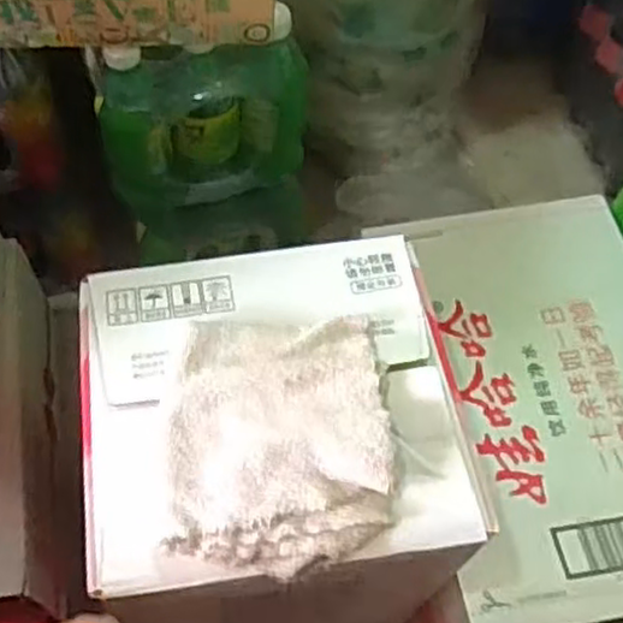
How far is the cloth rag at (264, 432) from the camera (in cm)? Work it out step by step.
Endpoints: (279, 324), (279, 581)
Physical size ≈ 16.5 cm
Size in the image = 581 − 324 = 257 px
Focal length ≈ 840 px
Depth = focal length × physical size / size in the image = 840 × 16.5 / 257 = 53.9 cm
